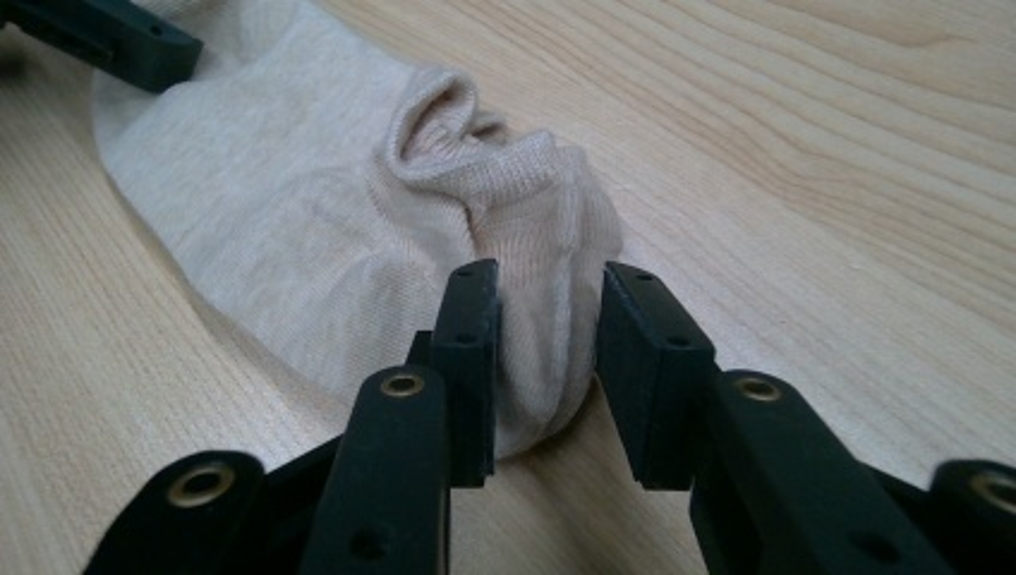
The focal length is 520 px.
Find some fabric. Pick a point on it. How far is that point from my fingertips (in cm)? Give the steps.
Where the fingertips would meet: pixel (548, 317), depth ≈ 11.2 cm
Fabric: pixel (319, 173), depth ≈ 12.2 cm
Forward = object depth - fingertip depth = 12.2 - 11.2 = 1.0 cm
Right of the fingertips ≈ -5.3 cm
Down from the fingertips ≈ -3.3 cm
Total distance = sqrt(forward^2 + right^2 + down^2) = sqrt(1.0^2 + (-5.3)^2 + (-3.3)^2) = 6.3 cm
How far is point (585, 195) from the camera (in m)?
0.107
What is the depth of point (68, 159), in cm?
16.1
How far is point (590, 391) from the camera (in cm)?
9.7
